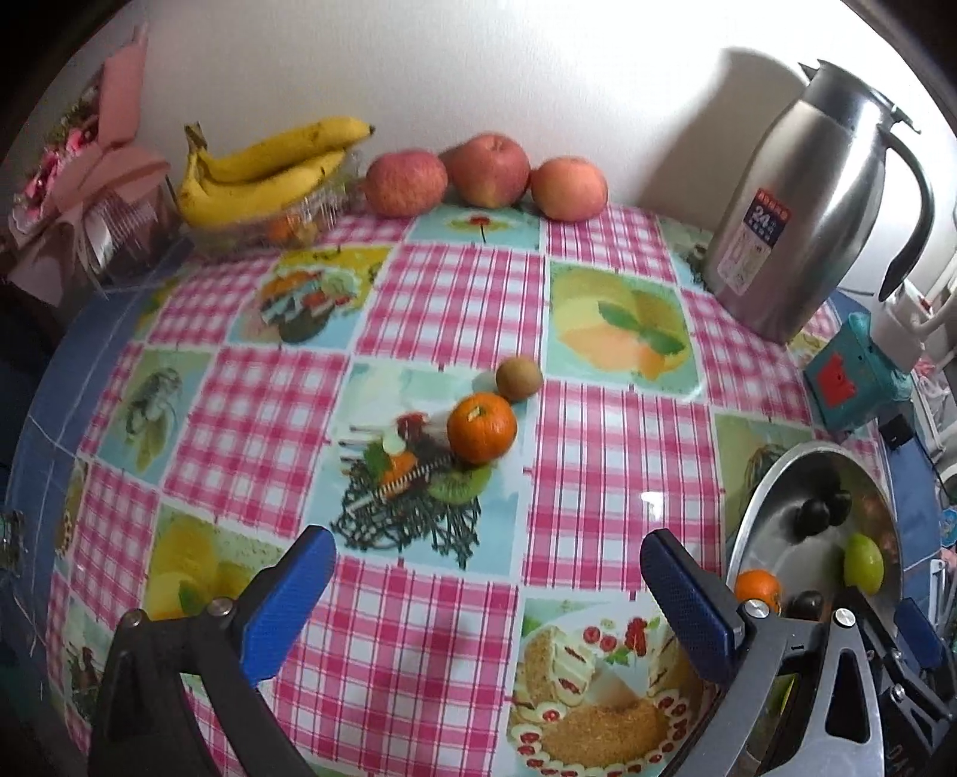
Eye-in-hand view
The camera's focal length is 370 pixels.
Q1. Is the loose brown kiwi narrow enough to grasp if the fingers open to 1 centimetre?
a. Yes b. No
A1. b. No

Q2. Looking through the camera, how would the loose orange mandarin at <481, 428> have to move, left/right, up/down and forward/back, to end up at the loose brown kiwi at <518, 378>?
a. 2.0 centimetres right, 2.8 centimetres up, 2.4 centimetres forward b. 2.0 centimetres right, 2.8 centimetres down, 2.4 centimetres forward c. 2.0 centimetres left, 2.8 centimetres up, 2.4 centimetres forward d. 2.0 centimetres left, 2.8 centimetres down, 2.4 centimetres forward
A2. a. 2.0 centimetres right, 2.8 centimetres up, 2.4 centimetres forward

